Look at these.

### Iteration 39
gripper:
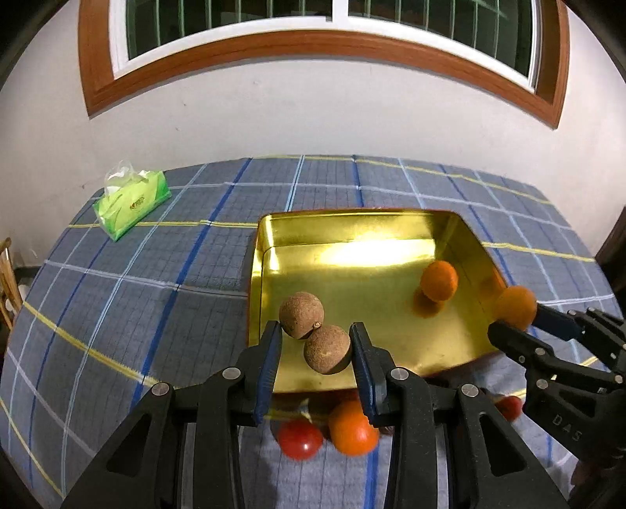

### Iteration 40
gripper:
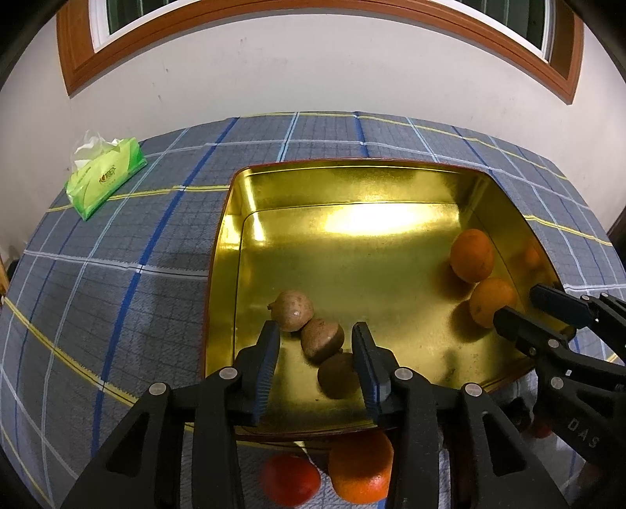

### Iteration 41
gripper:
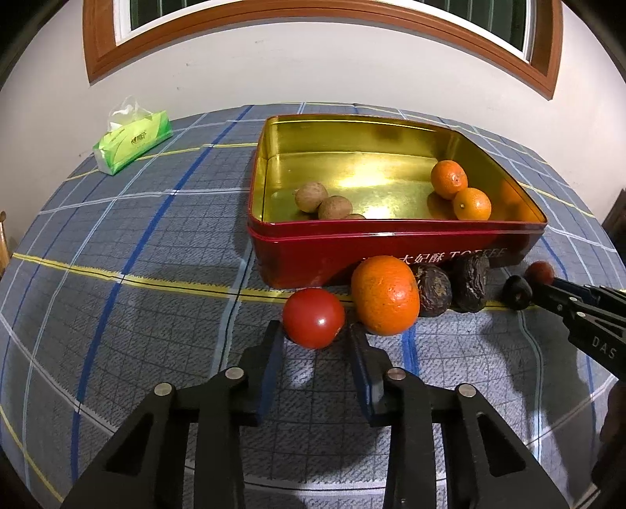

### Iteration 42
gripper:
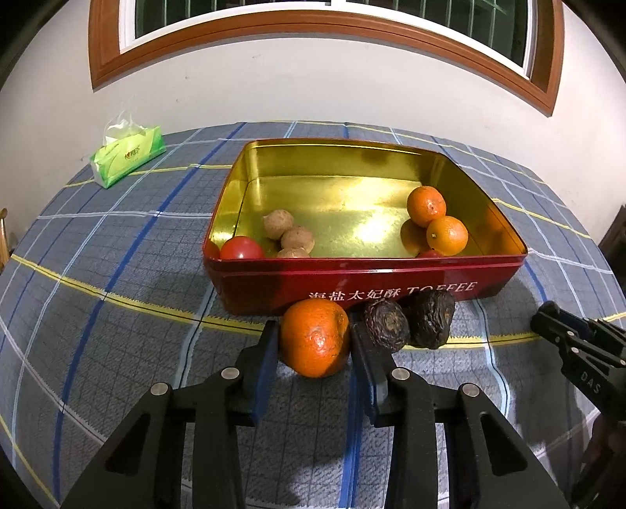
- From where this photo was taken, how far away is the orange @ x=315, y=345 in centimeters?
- 10.4 centimeters
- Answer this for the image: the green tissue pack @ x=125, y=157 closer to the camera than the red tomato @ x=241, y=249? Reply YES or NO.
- NO
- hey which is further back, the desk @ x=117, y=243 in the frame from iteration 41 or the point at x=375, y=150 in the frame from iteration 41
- the point at x=375, y=150 in the frame from iteration 41
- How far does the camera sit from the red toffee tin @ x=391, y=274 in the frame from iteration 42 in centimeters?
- 12.6 centimeters
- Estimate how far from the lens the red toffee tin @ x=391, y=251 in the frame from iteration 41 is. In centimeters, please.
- 12.6 centimeters
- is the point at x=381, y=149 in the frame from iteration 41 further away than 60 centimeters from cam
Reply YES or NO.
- NO
